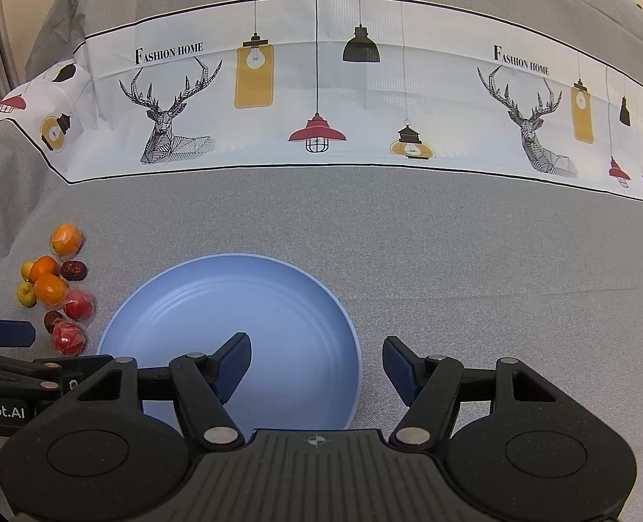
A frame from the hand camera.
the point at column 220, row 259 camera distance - 27.1 cm.
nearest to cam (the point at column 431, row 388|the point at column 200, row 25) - The point at column 431, row 388.
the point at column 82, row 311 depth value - 24.2 cm.
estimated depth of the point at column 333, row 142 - 44.2 cm.
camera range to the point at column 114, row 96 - 44.7 cm.
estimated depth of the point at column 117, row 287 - 28.0 cm.
